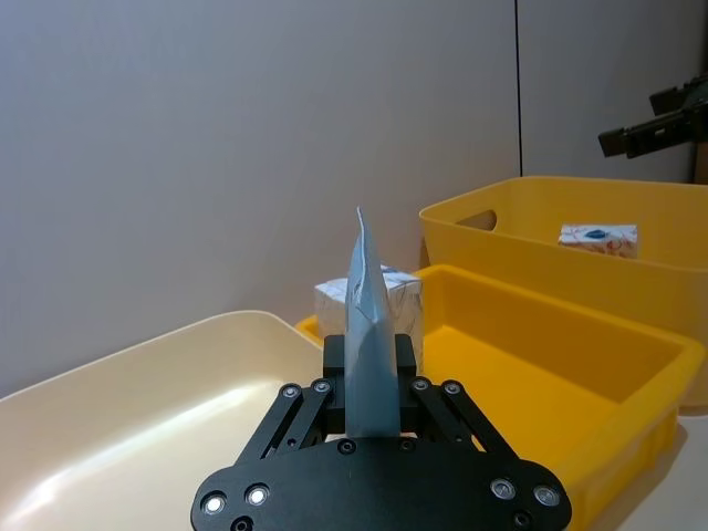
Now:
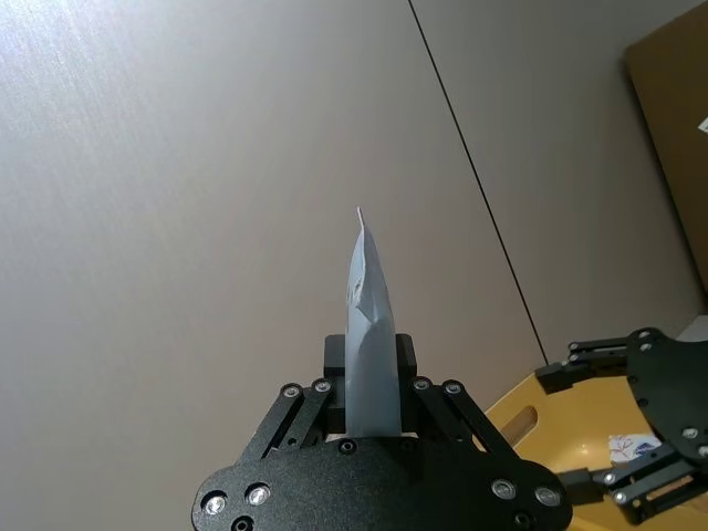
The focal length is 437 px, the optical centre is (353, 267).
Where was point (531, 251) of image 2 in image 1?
[544, 51]
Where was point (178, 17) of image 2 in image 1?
out of view
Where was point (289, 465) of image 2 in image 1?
on the gripper
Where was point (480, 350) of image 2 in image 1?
[460, 136]
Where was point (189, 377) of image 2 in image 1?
[131, 37]
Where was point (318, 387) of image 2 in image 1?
on the gripper
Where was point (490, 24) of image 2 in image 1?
out of view
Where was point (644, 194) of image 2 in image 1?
[683, 36]
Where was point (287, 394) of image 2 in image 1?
on the gripper
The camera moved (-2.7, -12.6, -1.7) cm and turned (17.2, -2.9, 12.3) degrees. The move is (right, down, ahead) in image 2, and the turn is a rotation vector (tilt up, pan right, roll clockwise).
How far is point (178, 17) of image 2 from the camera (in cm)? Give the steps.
In image 1: out of view, so can't triangulate
Depth: about 40.6 cm
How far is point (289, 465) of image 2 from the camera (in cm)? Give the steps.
In image 1: it moves with the camera, so can't triangulate
Depth: about 12.8 cm
